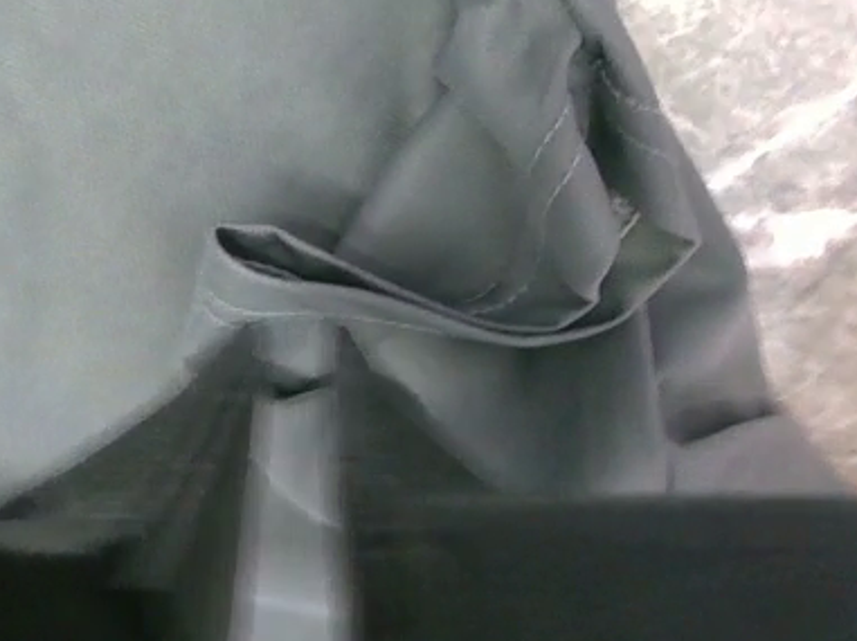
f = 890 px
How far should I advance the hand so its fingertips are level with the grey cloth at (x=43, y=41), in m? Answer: The grey cloth at (x=43, y=41): 0.063 m.
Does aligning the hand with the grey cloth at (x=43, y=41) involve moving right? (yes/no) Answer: no
